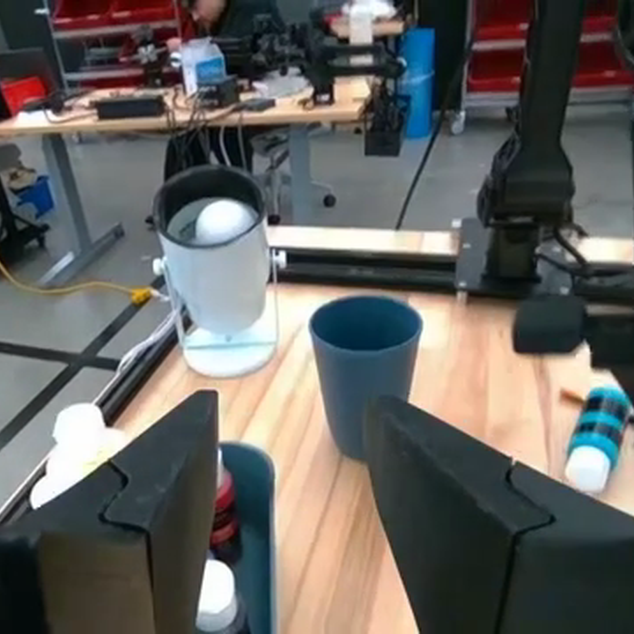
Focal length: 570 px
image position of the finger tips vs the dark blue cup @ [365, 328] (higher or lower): lower
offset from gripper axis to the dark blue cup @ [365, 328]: 4 in right, then 4 in down
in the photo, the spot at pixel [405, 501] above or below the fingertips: below
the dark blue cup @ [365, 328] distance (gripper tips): 15 in
